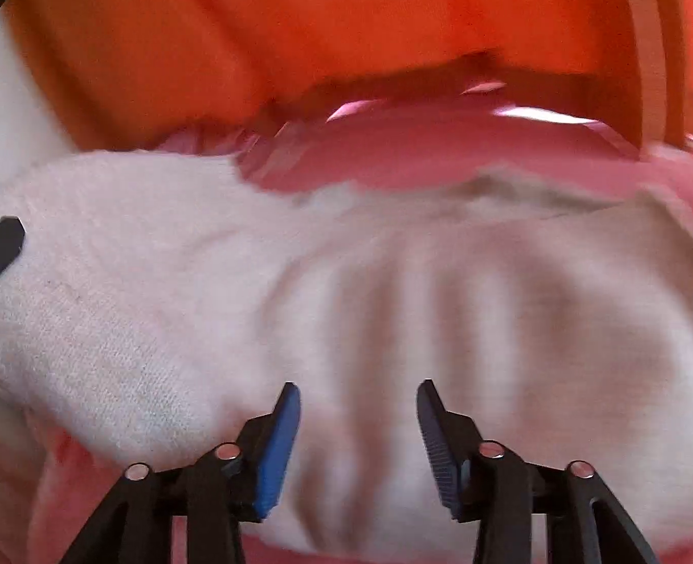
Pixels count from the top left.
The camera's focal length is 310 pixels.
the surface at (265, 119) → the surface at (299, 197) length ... 288 mm.
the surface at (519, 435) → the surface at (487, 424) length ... 18 mm.
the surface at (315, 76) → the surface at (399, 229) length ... 362 mm.
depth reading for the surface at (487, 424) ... 134 mm.
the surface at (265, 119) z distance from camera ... 496 mm.
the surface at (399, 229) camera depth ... 236 mm.
